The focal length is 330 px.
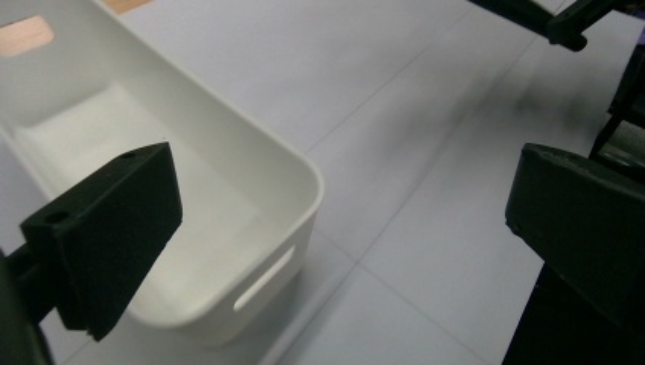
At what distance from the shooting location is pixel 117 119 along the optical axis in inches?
11.42

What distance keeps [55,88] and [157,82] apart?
0.385 feet

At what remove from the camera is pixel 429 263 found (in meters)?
0.239

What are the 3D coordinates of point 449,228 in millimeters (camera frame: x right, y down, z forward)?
(99, 36, 258)

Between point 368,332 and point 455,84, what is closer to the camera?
point 368,332

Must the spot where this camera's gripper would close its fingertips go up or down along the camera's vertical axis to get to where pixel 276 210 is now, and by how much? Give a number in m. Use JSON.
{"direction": "down", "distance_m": 0.024}

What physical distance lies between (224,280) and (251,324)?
0.035 meters

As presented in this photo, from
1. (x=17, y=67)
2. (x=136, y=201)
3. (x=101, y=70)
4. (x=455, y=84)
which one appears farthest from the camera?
(x=455, y=84)

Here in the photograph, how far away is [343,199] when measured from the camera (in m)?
0.264

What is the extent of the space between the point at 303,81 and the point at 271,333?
0.243 metres

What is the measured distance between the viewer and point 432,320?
0.712 feet

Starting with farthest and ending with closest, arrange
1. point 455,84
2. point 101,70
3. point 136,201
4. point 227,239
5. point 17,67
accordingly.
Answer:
point 455,84, point 101,70, point 17,67, point 227,239, point 136,201

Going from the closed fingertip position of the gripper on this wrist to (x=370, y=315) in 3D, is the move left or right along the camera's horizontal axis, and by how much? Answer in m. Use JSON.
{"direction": "right", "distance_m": 0.027}

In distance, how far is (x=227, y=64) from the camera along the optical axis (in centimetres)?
34.9

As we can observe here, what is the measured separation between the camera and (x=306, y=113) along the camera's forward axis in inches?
12.48

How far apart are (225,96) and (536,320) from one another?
0.316 m

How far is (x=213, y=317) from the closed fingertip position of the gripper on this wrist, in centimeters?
8.1

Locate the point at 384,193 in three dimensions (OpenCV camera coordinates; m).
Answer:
(0.050, 0.009, 0.271)

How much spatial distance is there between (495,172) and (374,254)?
143mm

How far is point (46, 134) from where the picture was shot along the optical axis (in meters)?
0.276

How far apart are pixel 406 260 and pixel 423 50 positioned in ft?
0.884

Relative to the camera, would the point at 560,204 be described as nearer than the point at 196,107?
Yes

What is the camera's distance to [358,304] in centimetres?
21.8

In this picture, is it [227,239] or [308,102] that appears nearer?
[227,239]

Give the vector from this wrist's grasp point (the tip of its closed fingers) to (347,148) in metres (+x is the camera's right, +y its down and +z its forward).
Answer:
(0.018, -0.026, 0.188)

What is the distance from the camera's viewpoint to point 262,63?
1.164ft

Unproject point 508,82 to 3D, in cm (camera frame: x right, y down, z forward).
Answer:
(21.1, -11.3, 37.1)
